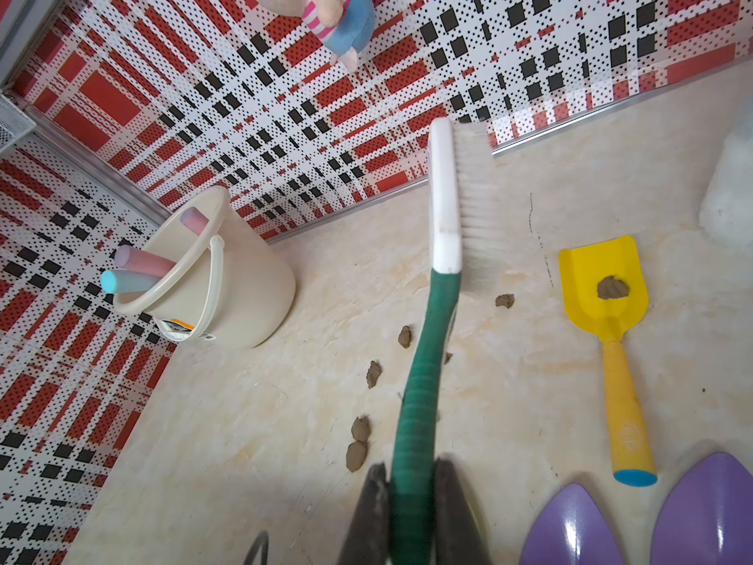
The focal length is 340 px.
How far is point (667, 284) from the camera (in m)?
0.306
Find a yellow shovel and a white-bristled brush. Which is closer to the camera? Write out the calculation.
Yellow shovel: pixel (602, 314), depth: about 31.6 cm
White-bristled brush: pixel (444, 200), depth: about 13.0 cm
Compare the depths: 13.0 < 31.6
Closer to the camera: white-bristled brush
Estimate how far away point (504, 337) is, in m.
0.358
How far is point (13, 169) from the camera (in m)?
0.590
